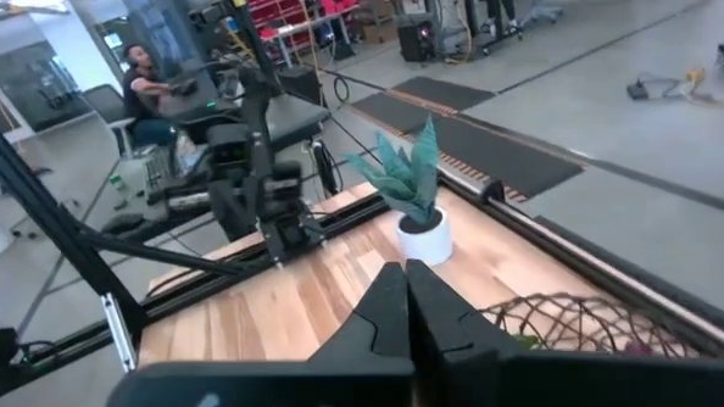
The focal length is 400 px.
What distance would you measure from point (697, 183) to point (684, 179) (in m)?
0.059

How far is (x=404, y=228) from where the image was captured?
0.721m

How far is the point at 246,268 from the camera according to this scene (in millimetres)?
848

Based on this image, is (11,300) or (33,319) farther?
(11,300)

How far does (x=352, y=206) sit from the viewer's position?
0.953 metres

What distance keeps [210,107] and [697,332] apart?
678 millimetres

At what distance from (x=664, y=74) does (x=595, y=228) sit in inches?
82.89

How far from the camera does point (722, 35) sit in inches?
135.10

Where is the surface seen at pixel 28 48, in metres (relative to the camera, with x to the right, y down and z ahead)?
(-3.511, -1.636, 4.120)

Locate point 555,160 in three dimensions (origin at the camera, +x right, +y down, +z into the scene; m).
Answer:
(1.243, -0.277, 2.541)

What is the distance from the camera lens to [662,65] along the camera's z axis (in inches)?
129.88

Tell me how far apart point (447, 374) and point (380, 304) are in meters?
0.020

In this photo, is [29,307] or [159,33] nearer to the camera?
[159,33]

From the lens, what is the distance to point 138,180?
140.1 centimetres

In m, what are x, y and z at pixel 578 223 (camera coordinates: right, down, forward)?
(1.087, 0.102, 1.975)

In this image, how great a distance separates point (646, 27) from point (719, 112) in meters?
2.307

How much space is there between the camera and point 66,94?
173.22 inches

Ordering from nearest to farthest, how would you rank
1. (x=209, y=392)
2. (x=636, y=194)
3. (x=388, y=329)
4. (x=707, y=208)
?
(x=209, y=392) → (x=388, y=329) → (x=707, y=208) → (x=636, y=194)

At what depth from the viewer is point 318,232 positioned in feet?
2.876

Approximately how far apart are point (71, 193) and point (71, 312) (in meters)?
2.009

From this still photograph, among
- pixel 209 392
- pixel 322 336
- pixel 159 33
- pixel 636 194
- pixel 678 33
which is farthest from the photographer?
pixel 678 33

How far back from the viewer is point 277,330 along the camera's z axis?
0.690 meters

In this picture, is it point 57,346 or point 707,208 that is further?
point 707,208
